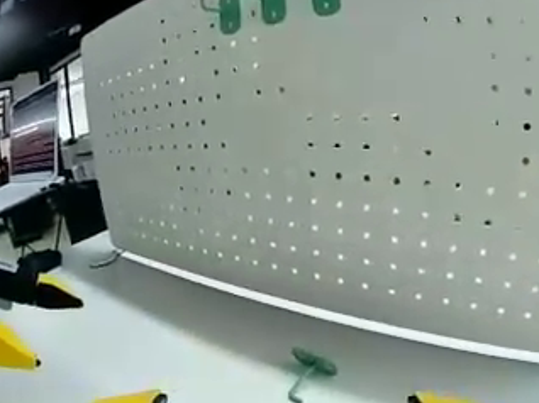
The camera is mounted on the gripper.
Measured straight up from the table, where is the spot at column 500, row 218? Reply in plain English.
Its height is 0.133 m.
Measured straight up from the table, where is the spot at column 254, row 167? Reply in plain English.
It's 0.158 m up.
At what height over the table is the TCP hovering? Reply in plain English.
The tips are 0.125 m up.
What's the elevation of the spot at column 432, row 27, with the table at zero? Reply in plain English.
Its height is 0.276 m.
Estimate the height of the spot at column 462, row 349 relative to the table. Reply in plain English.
Its height is 0.000 m.
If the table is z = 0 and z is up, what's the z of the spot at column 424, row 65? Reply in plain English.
Its height is 0.246 m.
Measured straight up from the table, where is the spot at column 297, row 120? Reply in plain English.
Its height is 0.202 m.
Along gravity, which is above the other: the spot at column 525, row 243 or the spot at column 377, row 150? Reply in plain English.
It's the spot at column 377, row 150.
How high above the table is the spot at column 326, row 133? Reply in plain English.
Its height is 0.191 m.
